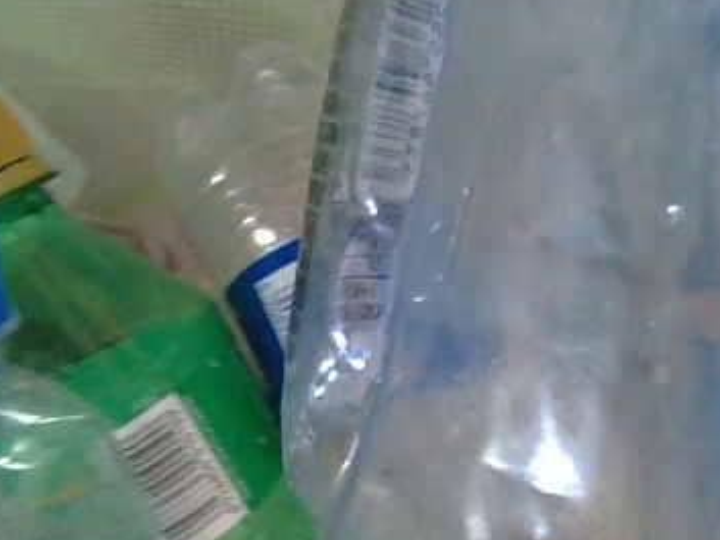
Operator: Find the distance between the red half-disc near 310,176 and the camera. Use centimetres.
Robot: Not visible
Operator: Where in the image can you see the blue label?
Robot: 262,284
Operator: Report the depth value at the barcode label near 186,479. Use centimetres.
Robot: 15.7 cm
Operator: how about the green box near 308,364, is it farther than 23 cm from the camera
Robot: Can't see any green box
